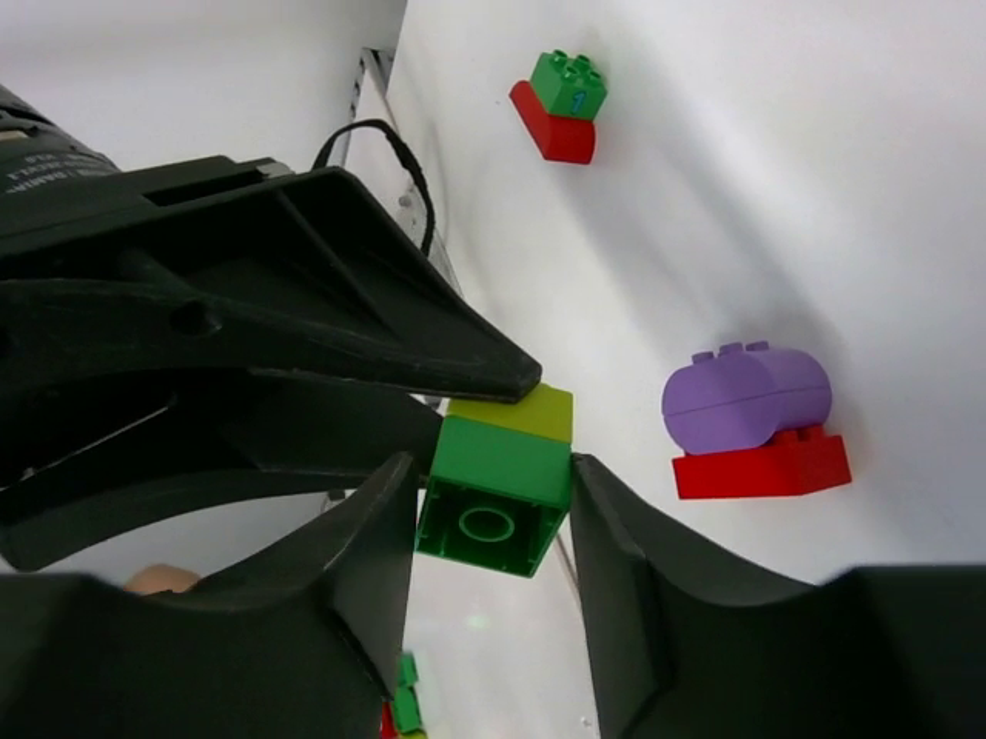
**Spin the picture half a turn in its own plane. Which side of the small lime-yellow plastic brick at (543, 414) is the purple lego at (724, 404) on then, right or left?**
Left

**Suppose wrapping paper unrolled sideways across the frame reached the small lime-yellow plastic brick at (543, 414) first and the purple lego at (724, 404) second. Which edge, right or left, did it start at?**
Left

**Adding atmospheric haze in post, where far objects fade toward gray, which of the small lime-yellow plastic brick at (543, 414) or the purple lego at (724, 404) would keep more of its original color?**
The small lime-yellow plastic brick

